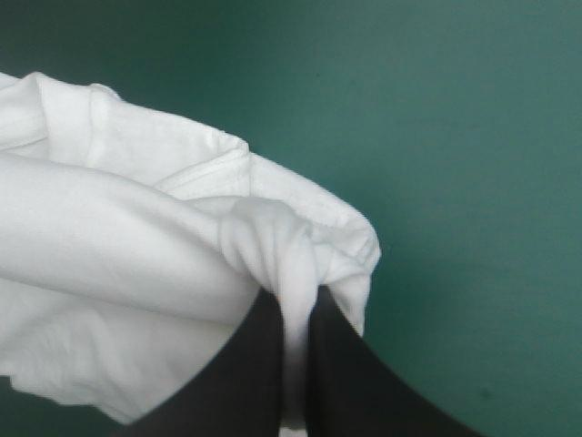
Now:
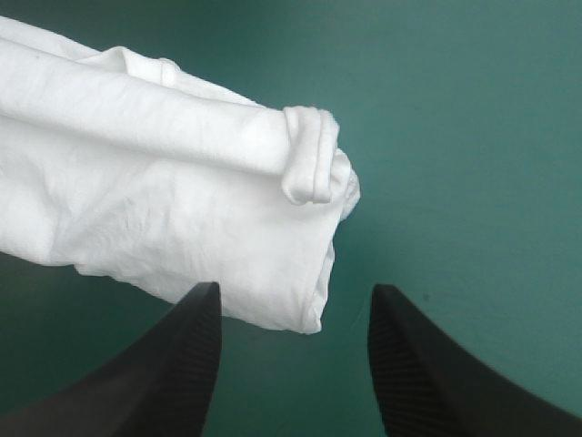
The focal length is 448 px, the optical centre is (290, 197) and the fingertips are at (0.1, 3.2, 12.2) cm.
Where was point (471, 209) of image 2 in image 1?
[547, 265]
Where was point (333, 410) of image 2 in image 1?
out of view
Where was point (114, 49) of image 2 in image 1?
[31, 75]
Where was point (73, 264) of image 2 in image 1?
[8, 376]
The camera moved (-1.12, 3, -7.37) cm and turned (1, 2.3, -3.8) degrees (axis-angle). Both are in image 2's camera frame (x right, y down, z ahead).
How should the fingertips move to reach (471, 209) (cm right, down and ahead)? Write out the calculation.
In image 1: (547, 265)
Lens distortion: small
Corrected for the turn = (547, 265) rotated by (-1, -2.3, 3.8) degrees = (519, 287)
Parallax in y = 287 - 209 = 78 px
Pixels from centre = 287 - 197 = 90 px
Depth = (focal length × move down - pixels from centre × move ahead) / parallax = (448 × 3 - 90 × (-7.37)) / 78 = (1344 - (-663.3)) / 78 = 2007.3 / 78 = 25.7 cm
Right of the camera = (x - centre x) × depth / focal length = (471 - 290) × 25.7 / 448 = 10.4 cm
Down from the camera = (y - centre y) × depth / focal length = (209 - 197) × 25.7 / 448 = 0.7 cm
From the fingertips = (right, down, depth) - fingertips = (10.4, 0.7, 25.7) - (0.1, 3.2, 12.2) = (10.3, -2.5, 13.5) cm
Between the fingers? no
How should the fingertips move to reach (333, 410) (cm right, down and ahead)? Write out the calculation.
In image 1: out of view, so can't triangulate
Depth by eye ≈ 25.9 cm
Right of the camera = (x - centre x) × depth / focal length = (333 - 290) × 25.9 / 448 = 2.5 cm
Down from the camera = (y - centre y) × depth / focal length = (410 - 197) × 25.9 / 448 = 12.3 cm
From the fingertips = (right, down, depth) - fingertips = (2.5, 12.3, 25.9) - (0.1, 3.2, 12.2) = (2.4, 9.1, 13.7) cm
Between the fingers? no
